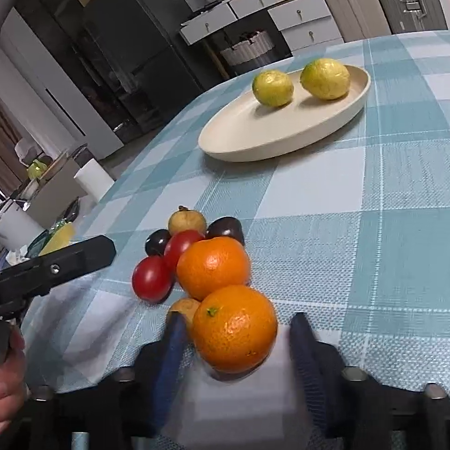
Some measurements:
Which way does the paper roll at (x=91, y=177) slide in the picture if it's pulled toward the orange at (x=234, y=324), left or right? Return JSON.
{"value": "right"}
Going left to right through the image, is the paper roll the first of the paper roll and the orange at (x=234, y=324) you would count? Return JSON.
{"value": "yes"}
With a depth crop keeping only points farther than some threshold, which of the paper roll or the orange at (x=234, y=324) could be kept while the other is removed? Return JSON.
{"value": "the paper roll"}
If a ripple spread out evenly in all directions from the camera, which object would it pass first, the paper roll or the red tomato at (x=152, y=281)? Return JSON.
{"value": "the red tomato"}
